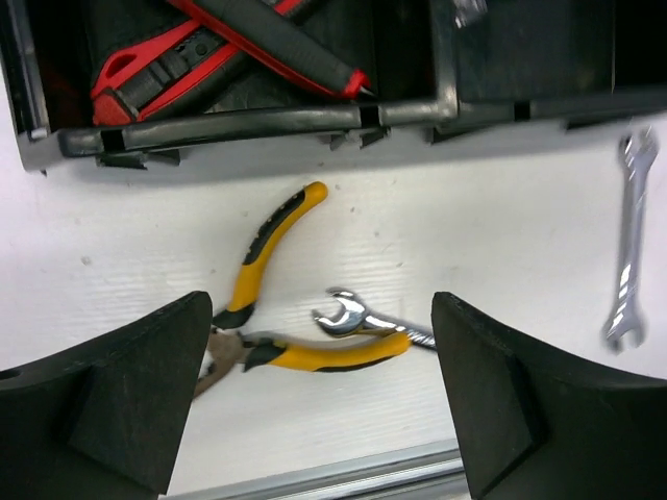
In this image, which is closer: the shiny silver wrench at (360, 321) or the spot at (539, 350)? the spot at (539, 350)
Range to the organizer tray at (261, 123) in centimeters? about 14.4 cm
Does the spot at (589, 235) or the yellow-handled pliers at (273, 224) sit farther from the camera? the spot at (589, 235)
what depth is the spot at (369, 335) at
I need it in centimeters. about 24.6 cm
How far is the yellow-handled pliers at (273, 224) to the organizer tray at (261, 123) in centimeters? about 8.3 cm
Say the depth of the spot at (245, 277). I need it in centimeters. about 22.1 cm
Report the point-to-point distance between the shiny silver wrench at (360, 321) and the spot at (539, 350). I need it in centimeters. about 16.0 cm
